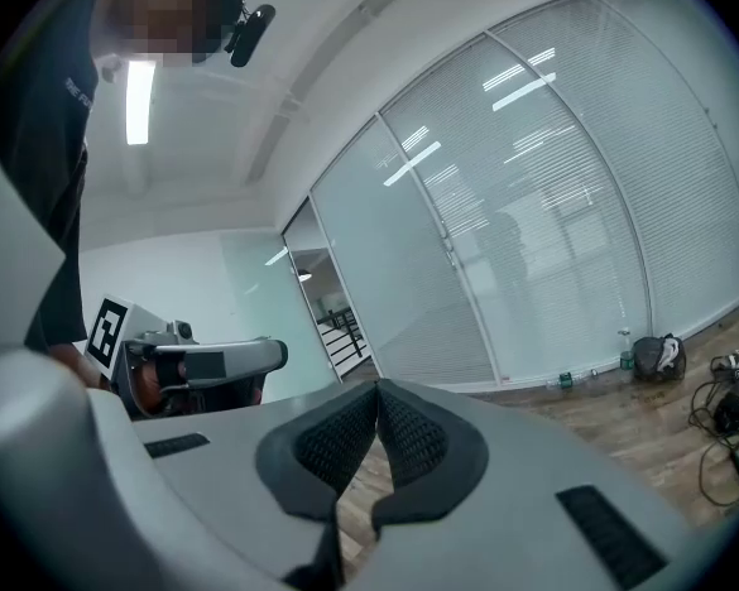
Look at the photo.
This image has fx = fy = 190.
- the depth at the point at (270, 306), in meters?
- around 2.247 meters
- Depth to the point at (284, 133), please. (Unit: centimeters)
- around 203.2 centimeters
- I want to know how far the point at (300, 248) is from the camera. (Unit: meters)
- around 2.583 meters
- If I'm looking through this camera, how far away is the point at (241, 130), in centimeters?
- around 167.9 centimeters
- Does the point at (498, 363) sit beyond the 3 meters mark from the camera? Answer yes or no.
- no
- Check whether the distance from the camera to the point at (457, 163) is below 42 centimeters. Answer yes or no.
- no
